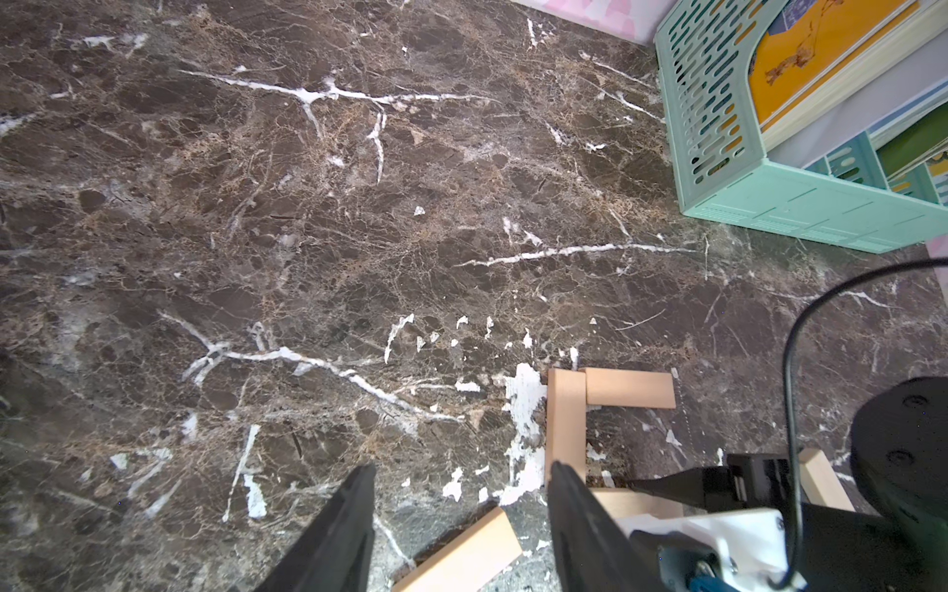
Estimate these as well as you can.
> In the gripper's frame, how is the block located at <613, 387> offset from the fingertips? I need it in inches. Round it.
5 in right / 4 in down / 6 in forward
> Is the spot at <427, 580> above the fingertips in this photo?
no
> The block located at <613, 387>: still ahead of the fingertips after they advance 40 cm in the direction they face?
no
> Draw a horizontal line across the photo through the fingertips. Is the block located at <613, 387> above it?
yes
